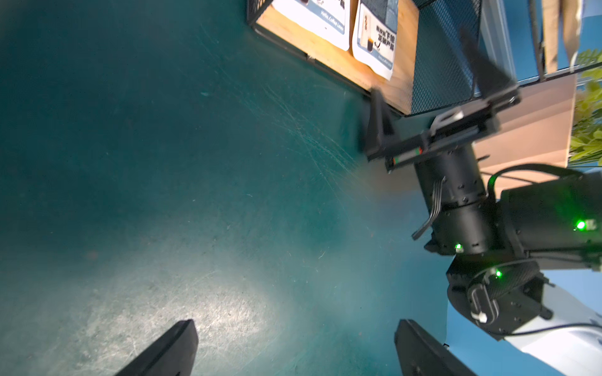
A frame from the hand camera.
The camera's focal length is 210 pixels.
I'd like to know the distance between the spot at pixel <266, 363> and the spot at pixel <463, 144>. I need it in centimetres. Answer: About 26.7 cm, straight-line.
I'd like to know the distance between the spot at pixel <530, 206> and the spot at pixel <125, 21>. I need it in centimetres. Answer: About 31.5 cm, straight-line.
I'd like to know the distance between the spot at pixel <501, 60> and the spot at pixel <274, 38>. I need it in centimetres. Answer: About 53.0 cm, straight-line.
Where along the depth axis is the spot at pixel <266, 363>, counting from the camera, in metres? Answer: Somewhere near 0.206 m.
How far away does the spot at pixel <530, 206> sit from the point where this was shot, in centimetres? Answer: Somewhere near 17.5 cm.
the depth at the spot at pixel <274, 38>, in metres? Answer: The depth is 0.192 m.
